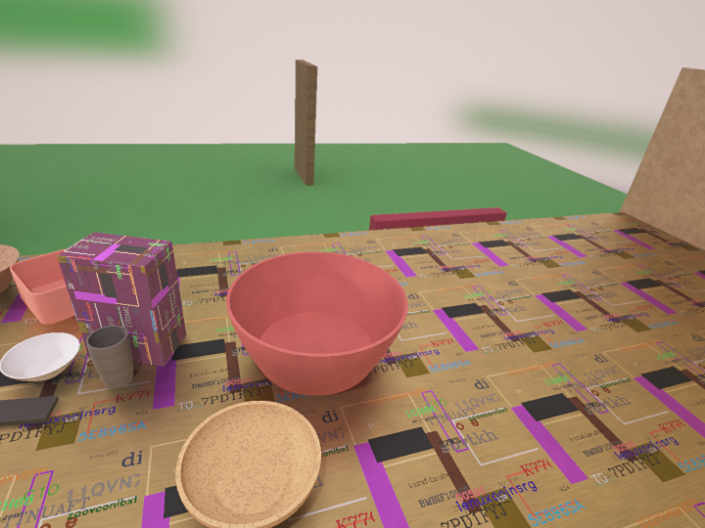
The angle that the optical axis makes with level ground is 30°.
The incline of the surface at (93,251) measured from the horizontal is 0°.
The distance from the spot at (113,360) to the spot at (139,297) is 8.1 cm.
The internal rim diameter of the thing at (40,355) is 8.3 cm.
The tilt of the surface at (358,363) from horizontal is 73°.
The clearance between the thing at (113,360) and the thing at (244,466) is 14.8 cm.
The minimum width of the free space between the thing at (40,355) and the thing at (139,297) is 0.5 cm.
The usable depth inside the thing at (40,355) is 2.3 cm.
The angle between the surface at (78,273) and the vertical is 0°.
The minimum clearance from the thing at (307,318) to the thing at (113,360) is 12.4 cm.
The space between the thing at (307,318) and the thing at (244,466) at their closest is 3.6 cm.
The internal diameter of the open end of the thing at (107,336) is 4.0 cm.
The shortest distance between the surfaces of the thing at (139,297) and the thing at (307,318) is 7.6 cm.
